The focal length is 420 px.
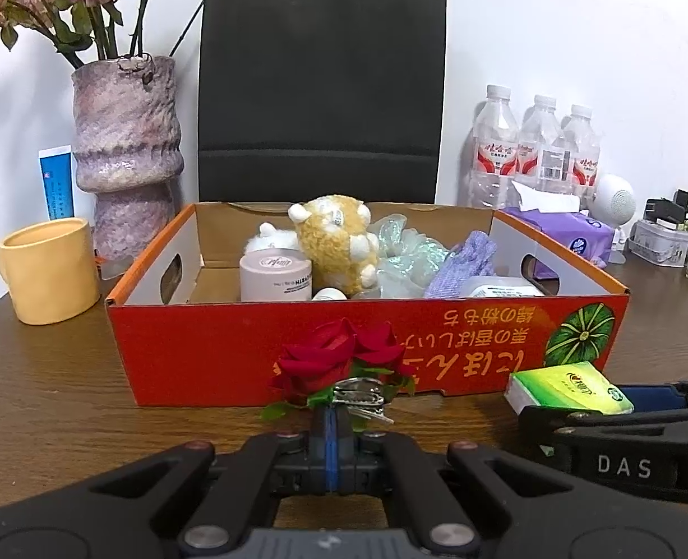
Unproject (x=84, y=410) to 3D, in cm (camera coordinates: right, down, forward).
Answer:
(-16.1, 7.8, 21.5)

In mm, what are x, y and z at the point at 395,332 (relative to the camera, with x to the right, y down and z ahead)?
(28, 28, 222)

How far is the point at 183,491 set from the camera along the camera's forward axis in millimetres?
70

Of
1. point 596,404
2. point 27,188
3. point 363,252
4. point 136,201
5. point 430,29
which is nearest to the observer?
point 596,404

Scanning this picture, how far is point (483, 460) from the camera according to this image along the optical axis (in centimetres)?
8.3

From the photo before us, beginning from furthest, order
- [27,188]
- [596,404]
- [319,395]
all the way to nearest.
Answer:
1. [27,188]
2. [596,404]
3. [319,395]

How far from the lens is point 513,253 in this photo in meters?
0.405

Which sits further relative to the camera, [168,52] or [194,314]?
[168,52]

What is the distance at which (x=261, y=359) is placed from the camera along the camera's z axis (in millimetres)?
218

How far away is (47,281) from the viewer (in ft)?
0.979

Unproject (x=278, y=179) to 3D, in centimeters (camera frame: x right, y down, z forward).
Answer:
(-6.6, -10.3, 42.1)

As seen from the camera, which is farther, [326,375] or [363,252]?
[363,252]

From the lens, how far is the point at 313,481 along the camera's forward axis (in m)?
0.093

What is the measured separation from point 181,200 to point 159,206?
7.0 centimetres

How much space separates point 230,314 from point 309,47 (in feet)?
1.008

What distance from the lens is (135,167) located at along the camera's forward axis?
1.305ft

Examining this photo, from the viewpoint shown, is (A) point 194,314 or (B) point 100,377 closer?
(A) point 194,314

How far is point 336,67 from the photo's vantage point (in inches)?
15.25

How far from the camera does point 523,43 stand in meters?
0.499

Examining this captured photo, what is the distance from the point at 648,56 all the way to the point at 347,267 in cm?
68.3

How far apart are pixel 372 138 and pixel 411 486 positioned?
391 mm

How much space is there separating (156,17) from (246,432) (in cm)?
52.2

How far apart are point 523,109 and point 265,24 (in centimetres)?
38.1
